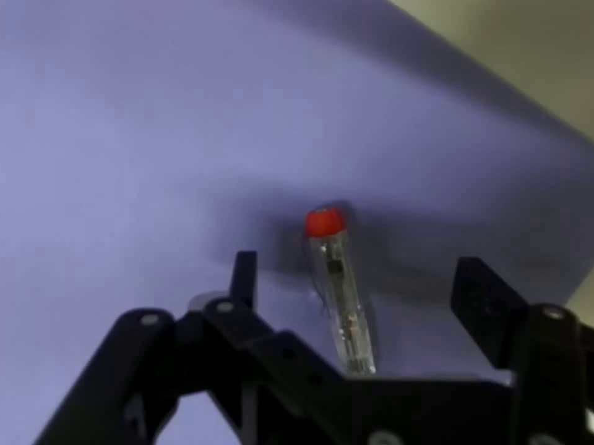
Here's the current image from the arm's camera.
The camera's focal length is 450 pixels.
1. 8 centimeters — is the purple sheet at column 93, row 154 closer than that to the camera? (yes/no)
No
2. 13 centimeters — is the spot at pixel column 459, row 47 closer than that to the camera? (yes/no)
No
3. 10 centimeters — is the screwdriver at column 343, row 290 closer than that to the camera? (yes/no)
No
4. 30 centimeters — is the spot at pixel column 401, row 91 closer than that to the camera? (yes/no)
Yes
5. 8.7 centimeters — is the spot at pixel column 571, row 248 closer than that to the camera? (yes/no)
No
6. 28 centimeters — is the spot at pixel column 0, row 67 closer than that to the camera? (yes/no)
Yes
